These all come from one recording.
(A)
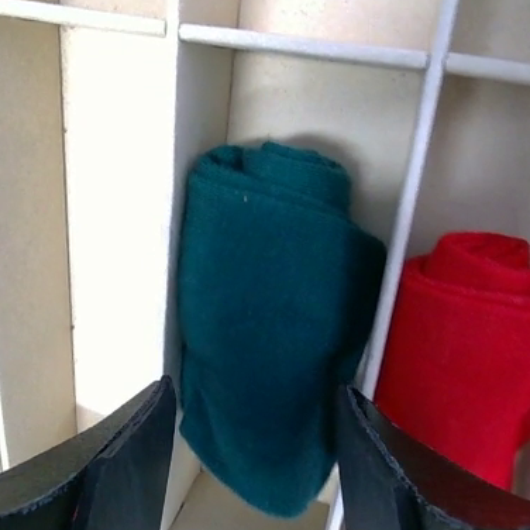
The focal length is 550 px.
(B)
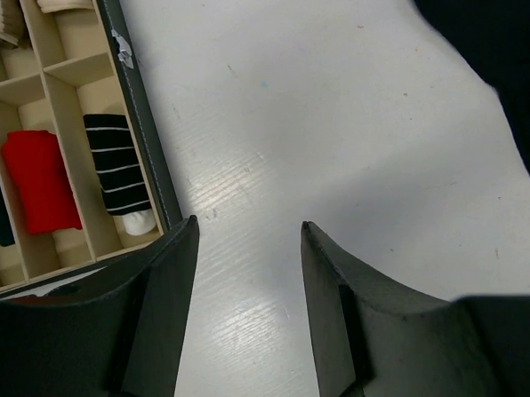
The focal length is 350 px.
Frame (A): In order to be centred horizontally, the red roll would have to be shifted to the left.
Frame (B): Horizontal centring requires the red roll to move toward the right.
